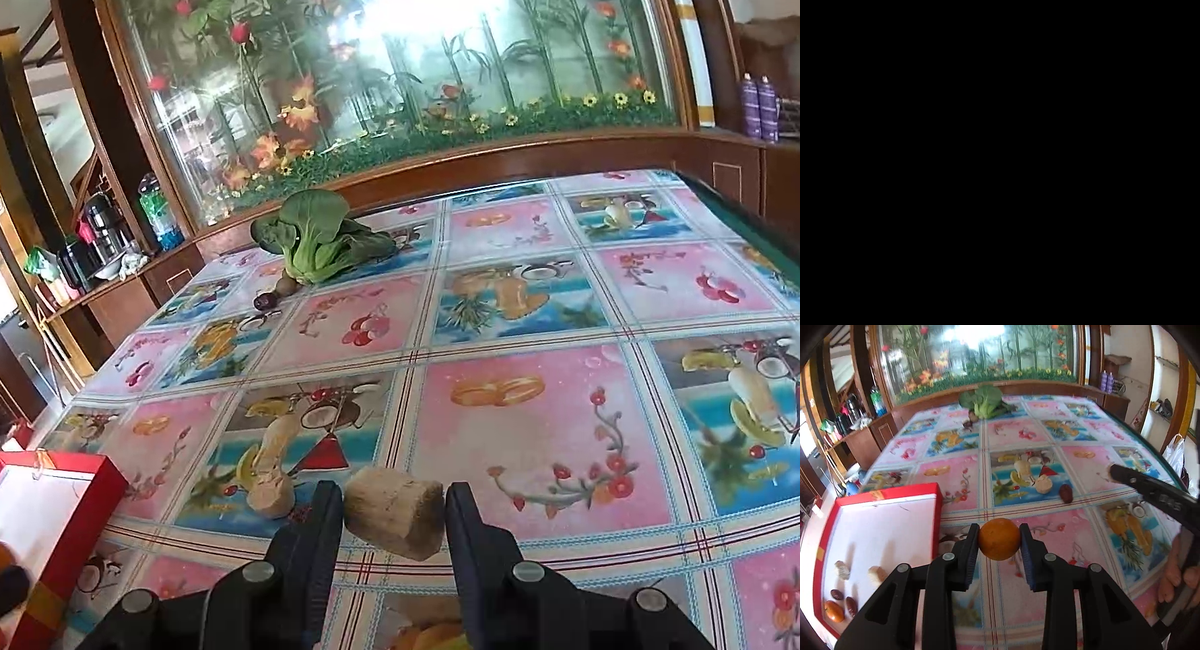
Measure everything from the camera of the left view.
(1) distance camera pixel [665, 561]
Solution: 11.3 centimetres
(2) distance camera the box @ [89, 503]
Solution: 19.8 centimetres
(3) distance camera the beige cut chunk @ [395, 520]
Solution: 10.3 centimetres
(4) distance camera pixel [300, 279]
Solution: 43.7 centimetres
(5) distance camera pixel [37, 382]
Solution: 260.2 centimetres
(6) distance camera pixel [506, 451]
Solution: 18.4 centimetres
